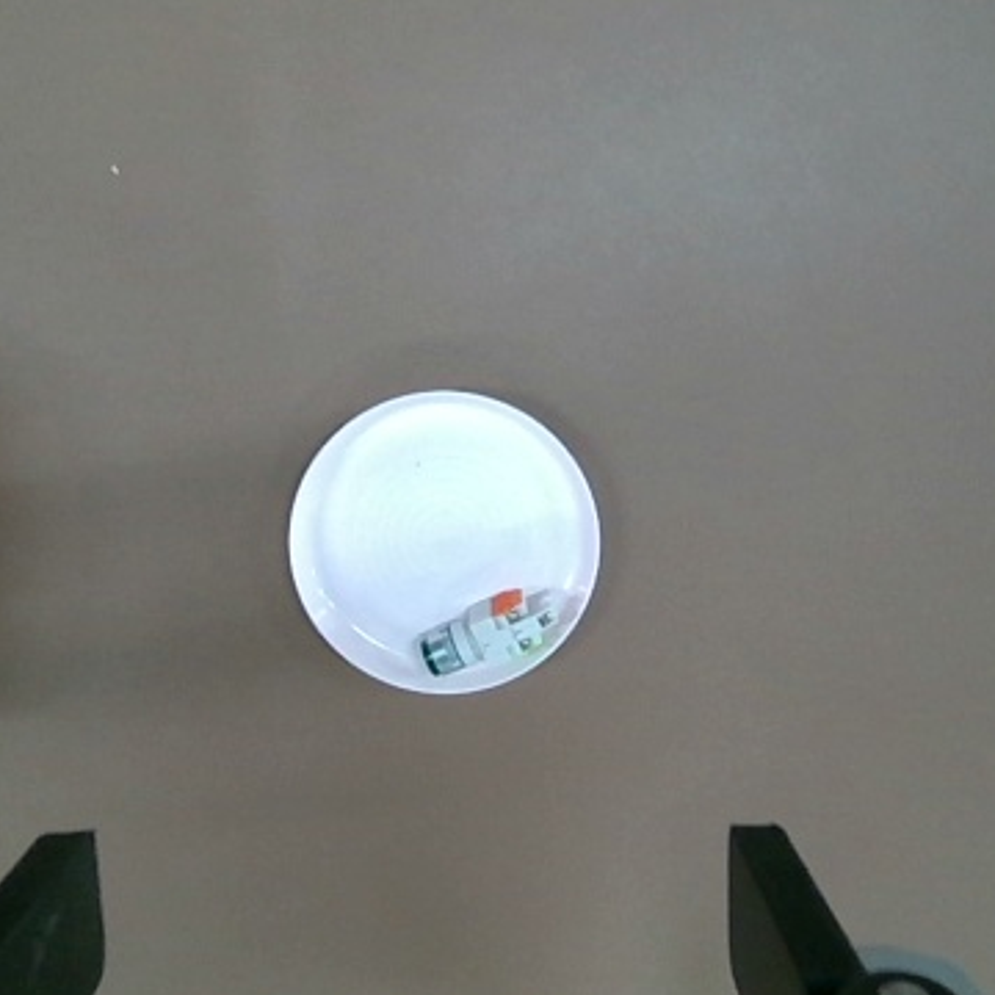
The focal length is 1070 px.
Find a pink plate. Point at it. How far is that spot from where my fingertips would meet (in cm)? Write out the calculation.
Where the fingertips would meet: at (413, 849), depth ≈ 16.4 cm
Pink plate: at (424, 501), depth ≈ 64.6 cm
Ahead = object depth − fingertip depth = 64.6 − 16.4 = 48.2 cm
Right of the fingertips ≈ -2.5 cm
Down from the fingertips ≈ -3.5 cm
Straight-line distance = √(ahead² + right² + down²) = √(48.2² + (-2.5)² + (-3.5)²) = 48.4 cm
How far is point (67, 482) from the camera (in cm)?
65.0
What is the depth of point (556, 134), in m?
0.614
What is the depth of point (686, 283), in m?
0.627
